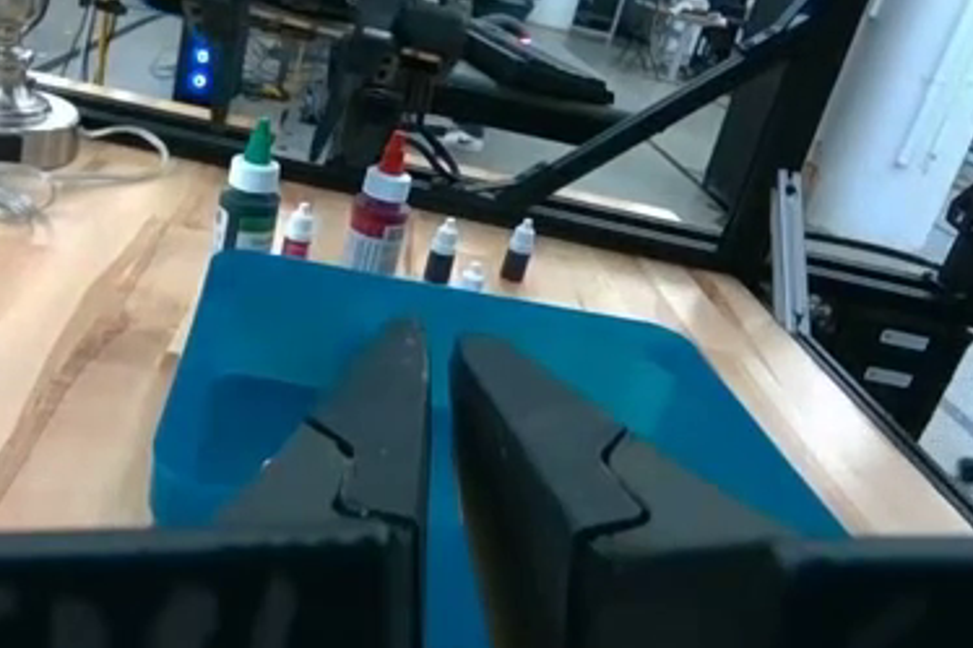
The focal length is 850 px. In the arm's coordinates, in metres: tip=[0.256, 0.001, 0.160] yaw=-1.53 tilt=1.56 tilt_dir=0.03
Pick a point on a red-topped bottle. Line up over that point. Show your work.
Red-topped bottle: pixel (383, 204)
Going straight down, the gripper lands: below the image
Error right in the image ≈ 0.017 m
Error up in the image ≈ 0.328 m
Image right, in the arm's axes = (cos(yaw), sin(yaw)) = (cos(-1.53), sin(-1.53)) = (0.041, -0.999)
Image up, in the arm's axes = (-sin(yaw), cos(yaw)) = (0.999, 0.041)
Move = error right × image right + error up × image up = 0.017 × (0.041, -0.999) + 0.328 × (0.999, 0.041) = (0.328, -0.004) m
New position = tip + move = (0.256, 0.001) + (0.328, -0.004) = (0.584, -0.003) m
Distance to move = √(0.328² + (-0.004)²) = 0.328 m
Lined up before the move (within 0.02 m)? 0.328 ≥ 0.02, so no
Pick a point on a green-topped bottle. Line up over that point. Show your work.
Green-topped bottle: pixel (248, 191)
Going straight down, the gripper lands: below the image
Error right in the image ≈ -0.057 m
Error up in the image ≈ 0.356 m
Image right, in the arm's axes = (cos(yaw), sin(yaw)) = (cos(-1.53), sin(-1.53)) = (0.041, -0.999)
Image up, in the arm's axes = (-sin(yaw), cos(yaw)) = (0.999, 0.041)
Move = error right × image right + error up × image up = -0.057 × (0.041, -0.999) + 0.356 × (0.999, 0.041) = (0.353, 0.072) m
New position = tip + move = (0.256, 0.001) + (0.353, 0.072) = (0.609, 0.073) m
Distance to move = √(0.353² + 0.072²) = 0.360 m
Lined up before the move (within 0.02 m)? 0.360 ≥ 0.02, so no
